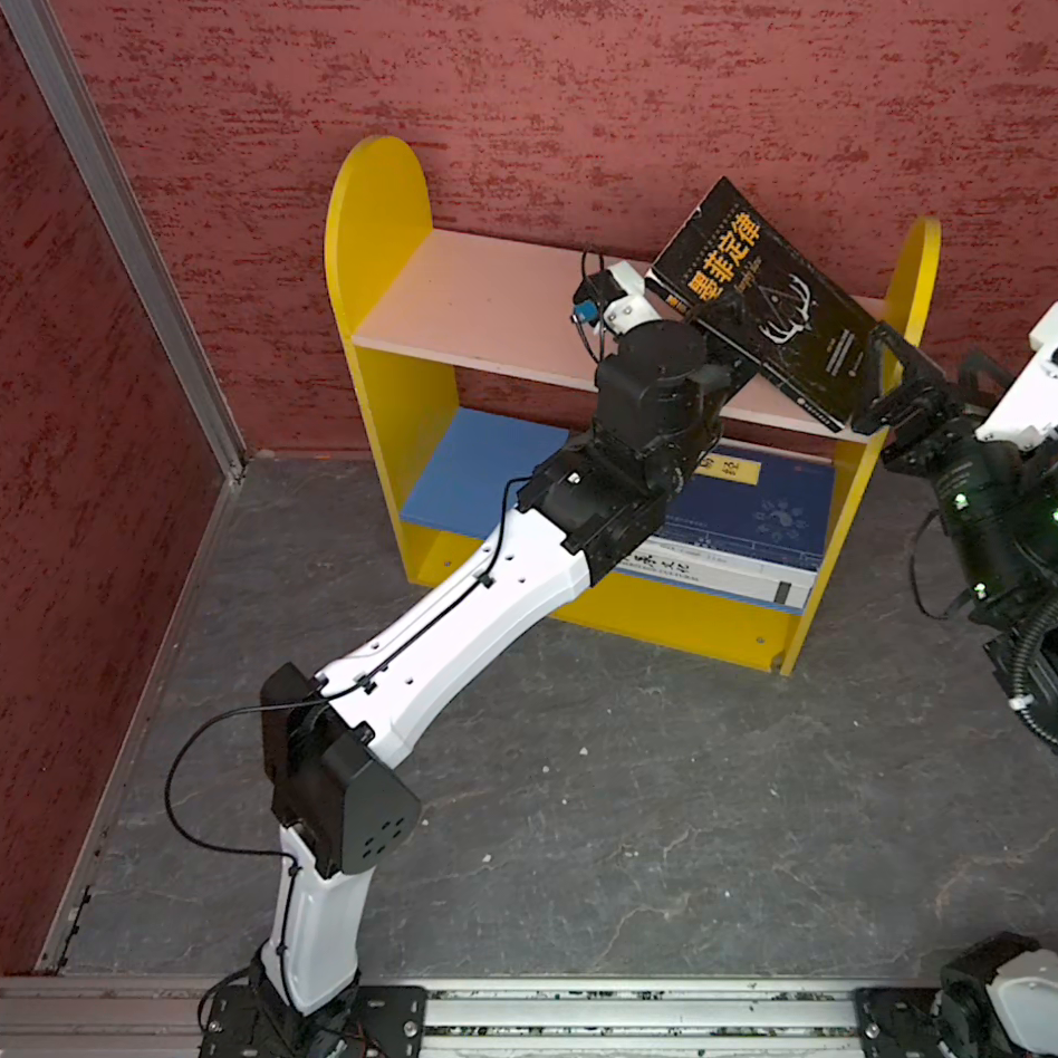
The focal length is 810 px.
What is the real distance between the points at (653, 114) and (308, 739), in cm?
73.3
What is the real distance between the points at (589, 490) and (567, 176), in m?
0.54
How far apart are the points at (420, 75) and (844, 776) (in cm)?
90.0
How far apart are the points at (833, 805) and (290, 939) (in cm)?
58.0
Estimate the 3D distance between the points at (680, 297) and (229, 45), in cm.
56.9
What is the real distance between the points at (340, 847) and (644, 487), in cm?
30.4
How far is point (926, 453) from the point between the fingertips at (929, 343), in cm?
10.4
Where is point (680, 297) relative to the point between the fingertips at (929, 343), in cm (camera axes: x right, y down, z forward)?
-17.5, -5.5, 7.2
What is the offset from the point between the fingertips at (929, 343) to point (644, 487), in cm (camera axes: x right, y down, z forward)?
-21.2, 10.8, -3.2
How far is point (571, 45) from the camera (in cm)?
82.6
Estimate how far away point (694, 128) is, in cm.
89.1
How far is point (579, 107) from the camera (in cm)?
87.1
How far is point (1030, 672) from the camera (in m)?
0.47
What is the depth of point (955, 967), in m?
0.68
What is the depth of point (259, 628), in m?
1.04
